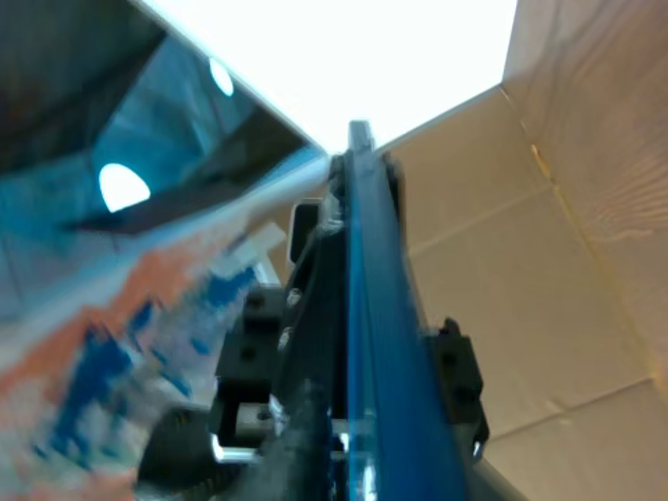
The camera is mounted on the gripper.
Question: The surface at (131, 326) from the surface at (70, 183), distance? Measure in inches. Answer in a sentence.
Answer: The surface at (131, 326) and the surface at (70, 183) are 17.3 inches apart.

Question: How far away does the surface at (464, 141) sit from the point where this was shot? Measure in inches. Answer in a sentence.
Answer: The camera is separated from the surface at (464, 141) by 34.9 inches.

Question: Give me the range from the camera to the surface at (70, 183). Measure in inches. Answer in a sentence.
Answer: Measured from the camera, the surface at (70, 183) is 47.1 inches away.

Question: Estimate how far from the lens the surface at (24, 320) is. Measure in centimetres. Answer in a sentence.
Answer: In camera coordinates, the surface at (24, 320) has a depth of 118.7 centimetres.

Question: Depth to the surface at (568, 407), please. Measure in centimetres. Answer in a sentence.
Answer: From the viewpoint of this photo, the surface at (568, 407) is 81.6 centimetres away.

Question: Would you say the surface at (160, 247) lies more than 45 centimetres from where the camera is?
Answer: yes

